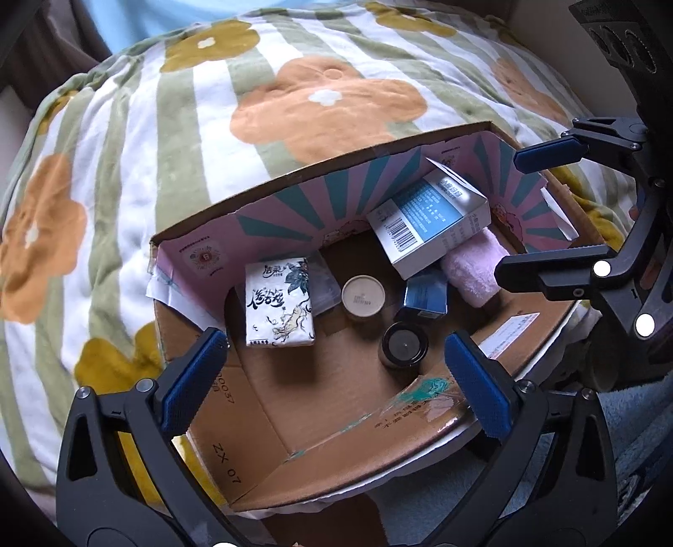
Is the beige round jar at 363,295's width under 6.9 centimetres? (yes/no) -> yes
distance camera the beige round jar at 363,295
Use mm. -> 213 millimetres
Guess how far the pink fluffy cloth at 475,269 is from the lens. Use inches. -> 7.1 inches
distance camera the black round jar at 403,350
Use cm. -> 19.9 centimetres
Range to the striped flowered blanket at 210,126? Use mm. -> 317 millimetres
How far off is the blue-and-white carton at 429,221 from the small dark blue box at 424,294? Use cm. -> 5.8 centimetres
